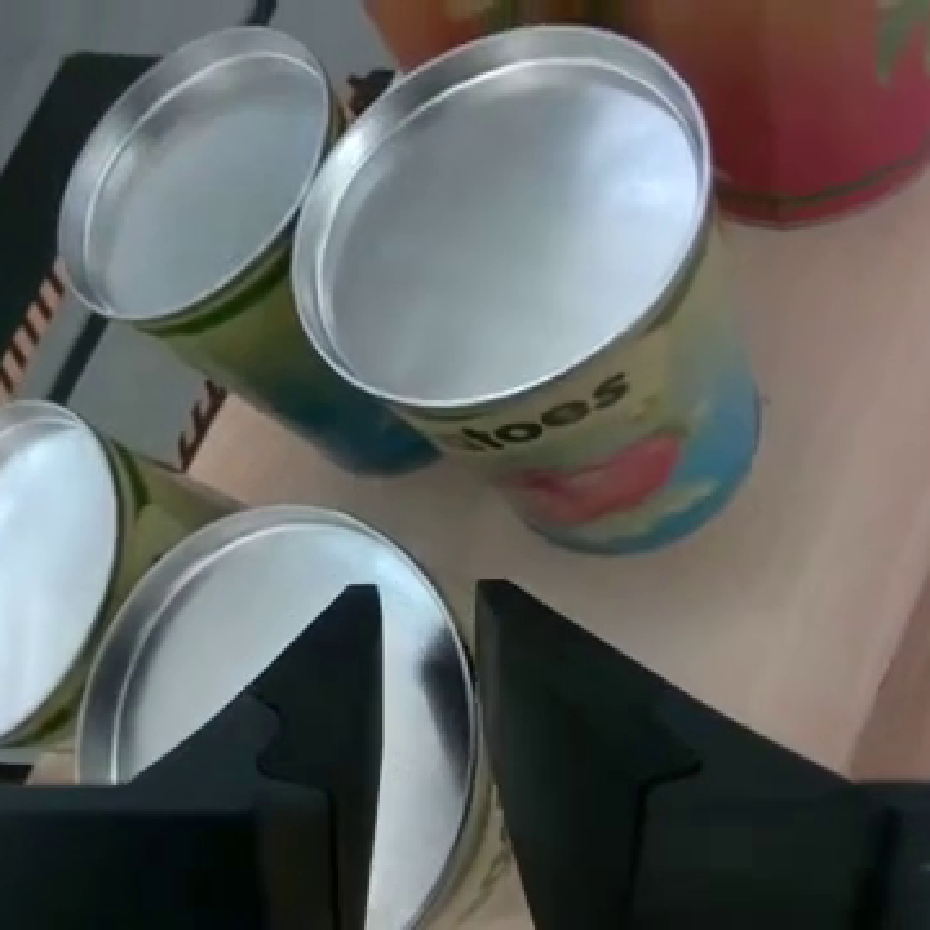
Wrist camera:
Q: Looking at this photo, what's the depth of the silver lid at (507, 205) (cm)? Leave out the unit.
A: 13
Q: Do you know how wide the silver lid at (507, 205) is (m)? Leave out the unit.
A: 0.07
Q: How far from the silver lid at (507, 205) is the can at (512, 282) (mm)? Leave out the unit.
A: 14
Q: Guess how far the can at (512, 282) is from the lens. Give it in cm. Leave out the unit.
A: 13
